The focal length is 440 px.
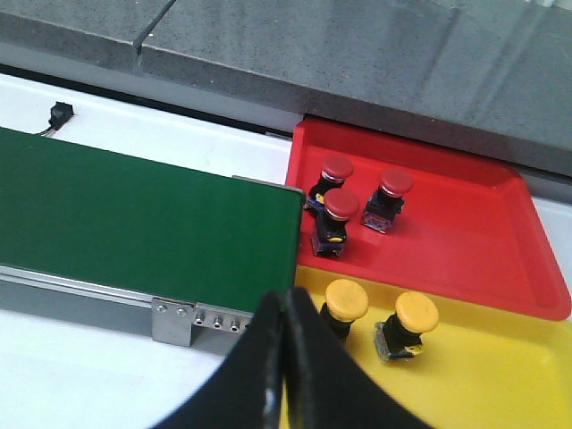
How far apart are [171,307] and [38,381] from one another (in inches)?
4.77

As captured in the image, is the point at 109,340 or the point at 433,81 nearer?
the point at 109,340

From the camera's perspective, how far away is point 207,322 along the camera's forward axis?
0.355m

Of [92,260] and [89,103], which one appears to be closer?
[92,260]

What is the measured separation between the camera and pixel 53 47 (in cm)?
55.9

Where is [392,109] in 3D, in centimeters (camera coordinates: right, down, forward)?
(14.0, -12.1, 56.4)

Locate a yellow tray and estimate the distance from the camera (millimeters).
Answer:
[500,375], 431 millimeters

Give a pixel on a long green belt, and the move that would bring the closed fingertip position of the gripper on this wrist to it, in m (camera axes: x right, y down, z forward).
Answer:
(142,209), offset (-0.131, -0.027, 0.284)

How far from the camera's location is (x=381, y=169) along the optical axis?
622mm

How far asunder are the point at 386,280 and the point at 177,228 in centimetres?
21.5

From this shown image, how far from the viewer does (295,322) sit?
0.095m

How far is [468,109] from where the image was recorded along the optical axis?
0.596 meters

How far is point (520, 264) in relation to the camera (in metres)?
0.539

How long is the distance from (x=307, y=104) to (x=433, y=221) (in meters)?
0.221

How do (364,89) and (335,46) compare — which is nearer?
(364,89)

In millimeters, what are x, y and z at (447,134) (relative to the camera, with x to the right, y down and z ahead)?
(215, -91, 581)

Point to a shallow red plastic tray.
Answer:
(483, 240)

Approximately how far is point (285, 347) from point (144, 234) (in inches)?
12.28

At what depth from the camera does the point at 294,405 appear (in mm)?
87

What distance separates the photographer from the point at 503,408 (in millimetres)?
408
